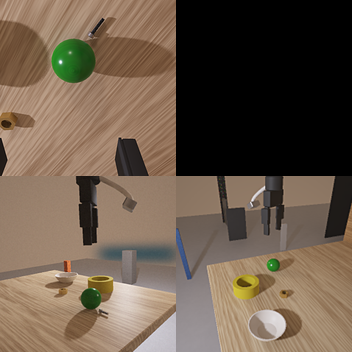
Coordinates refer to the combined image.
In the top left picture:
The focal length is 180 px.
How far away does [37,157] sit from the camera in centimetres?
43.7

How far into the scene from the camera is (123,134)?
0.409 metres

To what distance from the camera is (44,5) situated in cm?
26.9

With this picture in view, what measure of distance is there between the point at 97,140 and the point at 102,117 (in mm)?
66

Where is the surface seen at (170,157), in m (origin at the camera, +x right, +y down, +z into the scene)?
(0.198, 0.168, 0.454)

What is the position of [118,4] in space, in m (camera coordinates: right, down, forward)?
(0.045, -0.123, 0.273)

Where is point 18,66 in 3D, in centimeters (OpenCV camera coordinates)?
(-12.1, -3.8, 31.6)

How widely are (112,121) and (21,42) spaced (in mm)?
233

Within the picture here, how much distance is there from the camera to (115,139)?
16.39 inches

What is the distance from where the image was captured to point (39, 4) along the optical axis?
0.879ft

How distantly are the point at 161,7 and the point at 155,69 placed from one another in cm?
10.0

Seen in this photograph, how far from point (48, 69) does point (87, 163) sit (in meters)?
0.264

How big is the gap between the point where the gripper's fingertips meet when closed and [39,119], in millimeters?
260

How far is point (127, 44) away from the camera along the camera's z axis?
0.305 meters

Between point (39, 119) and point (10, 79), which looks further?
point (39, 119)

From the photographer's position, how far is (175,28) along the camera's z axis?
11.64 inches

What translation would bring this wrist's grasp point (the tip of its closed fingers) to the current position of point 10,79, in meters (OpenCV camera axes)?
(-0.121, -0.059, 0.196)

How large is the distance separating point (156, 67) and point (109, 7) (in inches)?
5.20

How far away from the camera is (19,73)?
323mm

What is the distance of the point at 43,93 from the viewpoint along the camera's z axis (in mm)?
345

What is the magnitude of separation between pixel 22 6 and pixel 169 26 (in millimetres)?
225
